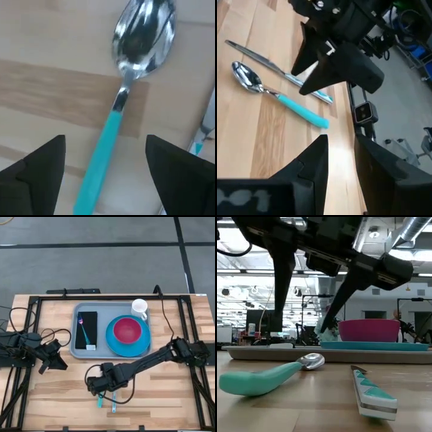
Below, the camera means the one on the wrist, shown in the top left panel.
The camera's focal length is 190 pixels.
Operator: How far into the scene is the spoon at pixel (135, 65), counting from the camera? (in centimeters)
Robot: Maybe 14.2 centimeters.
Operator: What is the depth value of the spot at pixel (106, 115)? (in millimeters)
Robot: Its depth is about 164 millimeters.
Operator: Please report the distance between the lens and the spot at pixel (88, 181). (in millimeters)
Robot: About 171 millimeters.
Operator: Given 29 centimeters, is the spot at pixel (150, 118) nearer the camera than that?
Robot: yes
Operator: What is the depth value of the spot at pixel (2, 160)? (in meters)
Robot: Estimated at 0.204 meters.
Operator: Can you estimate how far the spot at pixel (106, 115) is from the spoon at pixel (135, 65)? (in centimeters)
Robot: 4.7 centimeters or so.
